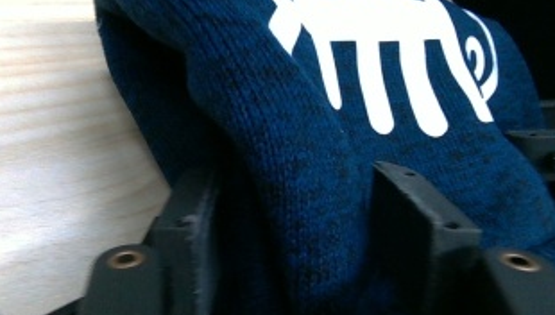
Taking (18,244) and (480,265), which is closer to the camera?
(480,265)

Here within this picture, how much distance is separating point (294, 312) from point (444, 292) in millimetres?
28

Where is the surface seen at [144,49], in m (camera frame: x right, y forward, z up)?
(-0.034, 0.098, 0.027)

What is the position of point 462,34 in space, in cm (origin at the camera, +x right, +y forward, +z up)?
(7.3, 15.7, 4.8)

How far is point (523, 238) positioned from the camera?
110 mm

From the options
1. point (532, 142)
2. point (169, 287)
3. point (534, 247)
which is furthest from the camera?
point (532, 142)

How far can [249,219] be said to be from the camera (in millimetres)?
83

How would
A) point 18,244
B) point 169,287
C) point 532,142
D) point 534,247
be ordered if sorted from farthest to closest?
point 532,142 → point 534,247 → point 18,244 → point 169,287

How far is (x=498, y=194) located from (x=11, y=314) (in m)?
0.129

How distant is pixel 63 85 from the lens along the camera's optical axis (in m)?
0.117

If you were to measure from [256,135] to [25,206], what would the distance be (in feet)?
0.213

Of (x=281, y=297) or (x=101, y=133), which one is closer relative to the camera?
(x=281, y=297)

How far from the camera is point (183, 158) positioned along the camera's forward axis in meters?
0.095

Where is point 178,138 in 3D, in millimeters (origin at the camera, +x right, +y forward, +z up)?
(-25, 96, 5)

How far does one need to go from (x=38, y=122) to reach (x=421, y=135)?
0.360ft

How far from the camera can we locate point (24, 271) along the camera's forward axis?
8.7 cm

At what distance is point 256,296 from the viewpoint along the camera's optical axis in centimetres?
7.9

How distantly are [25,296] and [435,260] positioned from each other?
88mm

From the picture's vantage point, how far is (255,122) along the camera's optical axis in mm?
74

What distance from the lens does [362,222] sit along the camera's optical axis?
3.42 inches

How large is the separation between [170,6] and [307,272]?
59 millimetres

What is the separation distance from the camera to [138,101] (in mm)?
99

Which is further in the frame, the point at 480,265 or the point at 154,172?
the point at 154,172
